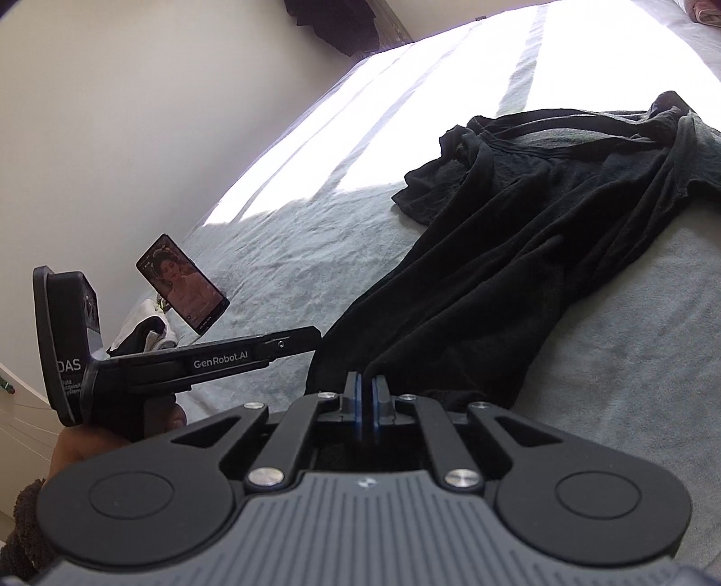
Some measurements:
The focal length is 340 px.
The black garment at <518, 279> has a depth from the camera of 189 mm.
From where the picture was taken, the bedspread at <630, 360> is about 143 mm away.
Pixel <377, 537> has a depth from the camera of 42 mm.
In camera coordinates, pixel <281, 262> has a depth of 455 mm.
Comparing pixel <173, 64> and pixel <191, 313>, the smaller distance from the camera belongs to pixel <191, 313>.
